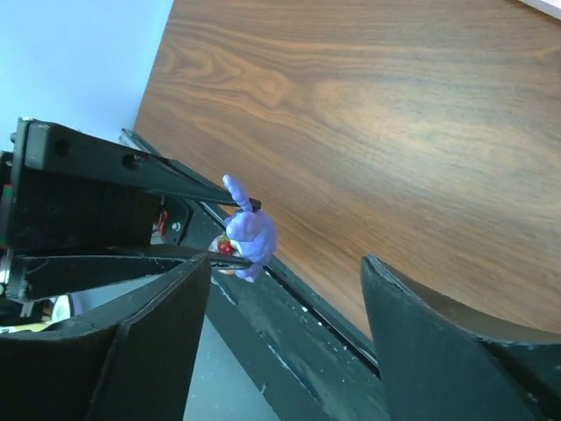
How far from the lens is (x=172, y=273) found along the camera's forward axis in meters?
0.114

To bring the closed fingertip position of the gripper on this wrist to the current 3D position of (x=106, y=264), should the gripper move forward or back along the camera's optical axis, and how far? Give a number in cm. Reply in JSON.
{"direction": "forward", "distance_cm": 3.1}

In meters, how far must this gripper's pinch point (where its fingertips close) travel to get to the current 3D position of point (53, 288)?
0.114

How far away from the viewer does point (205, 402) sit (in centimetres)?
44.9

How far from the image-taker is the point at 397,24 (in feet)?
1.045

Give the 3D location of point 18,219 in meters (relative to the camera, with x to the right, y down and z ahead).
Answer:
(-0.125, 0.002, 0.158)

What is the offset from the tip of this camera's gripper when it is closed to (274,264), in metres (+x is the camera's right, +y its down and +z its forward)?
(-0.013, 0.037, 0.244)

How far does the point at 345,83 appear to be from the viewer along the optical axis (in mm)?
353

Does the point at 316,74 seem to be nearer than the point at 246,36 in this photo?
Yes

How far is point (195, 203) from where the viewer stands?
0.517 meters

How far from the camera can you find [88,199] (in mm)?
192

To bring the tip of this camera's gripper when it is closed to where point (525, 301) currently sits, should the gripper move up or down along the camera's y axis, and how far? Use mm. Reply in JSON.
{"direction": "down", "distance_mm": 39}

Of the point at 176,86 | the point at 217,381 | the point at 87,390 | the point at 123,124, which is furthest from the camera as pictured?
the point at 123,124

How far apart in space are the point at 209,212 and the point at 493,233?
36.1 centimetres

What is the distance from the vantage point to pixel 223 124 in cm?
50.4

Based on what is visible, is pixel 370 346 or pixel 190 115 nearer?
pixel 370 346

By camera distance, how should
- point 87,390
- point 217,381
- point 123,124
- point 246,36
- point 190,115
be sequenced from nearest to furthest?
1. point 87,390
2. point 217,381
3. point 246,36
4. point 190,115
5. point 123,124

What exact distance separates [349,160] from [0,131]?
0.684m

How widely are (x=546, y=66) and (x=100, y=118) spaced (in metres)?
0.772

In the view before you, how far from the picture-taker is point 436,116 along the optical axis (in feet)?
0.930

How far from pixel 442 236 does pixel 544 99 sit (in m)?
0.115

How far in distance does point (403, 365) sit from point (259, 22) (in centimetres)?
49.5

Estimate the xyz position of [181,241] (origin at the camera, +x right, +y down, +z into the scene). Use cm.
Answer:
(-16.3, 4.0, 53.1)

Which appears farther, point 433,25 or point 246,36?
point 246,36

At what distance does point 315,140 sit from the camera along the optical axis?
1.225 ft

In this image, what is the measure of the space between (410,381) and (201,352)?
17.03 inches

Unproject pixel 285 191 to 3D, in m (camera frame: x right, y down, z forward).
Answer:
(-0.003, -0.028, 0.396)
